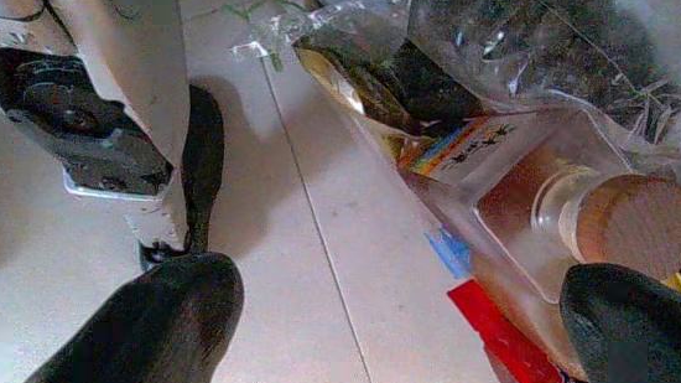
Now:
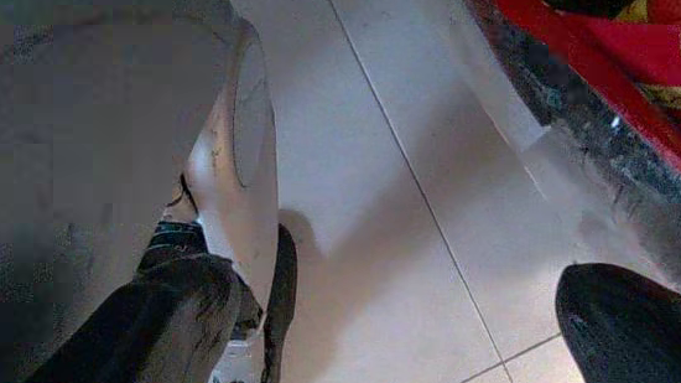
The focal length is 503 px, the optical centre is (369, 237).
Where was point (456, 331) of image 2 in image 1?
out of view
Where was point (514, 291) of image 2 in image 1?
out of view
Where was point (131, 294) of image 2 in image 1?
on the gripper
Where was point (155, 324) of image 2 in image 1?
on the gripper
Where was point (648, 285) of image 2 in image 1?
on the gripper
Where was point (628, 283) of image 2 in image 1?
on the gripper
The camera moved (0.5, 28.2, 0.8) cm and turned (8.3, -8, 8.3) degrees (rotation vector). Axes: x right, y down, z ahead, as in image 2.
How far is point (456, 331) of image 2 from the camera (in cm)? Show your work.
Same point in image 1: out of view, so can't triangulate
Estimated depth ≈ 57.3 cm
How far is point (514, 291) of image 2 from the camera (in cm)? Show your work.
Same point in image 1: out of view, so can't triangulate
Estimated depth ≈ 56.8 cm
